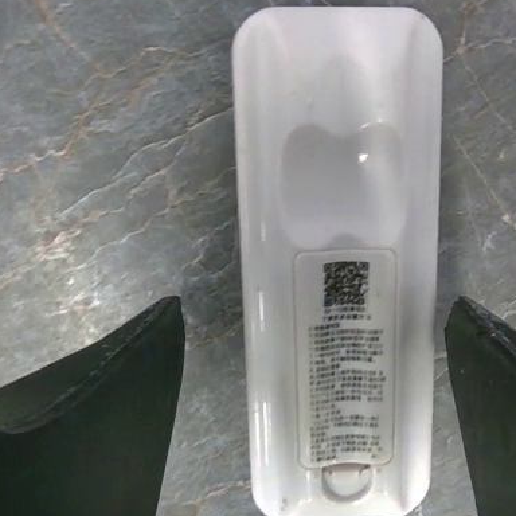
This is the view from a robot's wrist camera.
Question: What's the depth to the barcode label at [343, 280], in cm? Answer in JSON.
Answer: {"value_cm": 13.7}

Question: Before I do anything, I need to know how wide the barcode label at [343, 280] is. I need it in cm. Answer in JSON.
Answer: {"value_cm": 2.3}

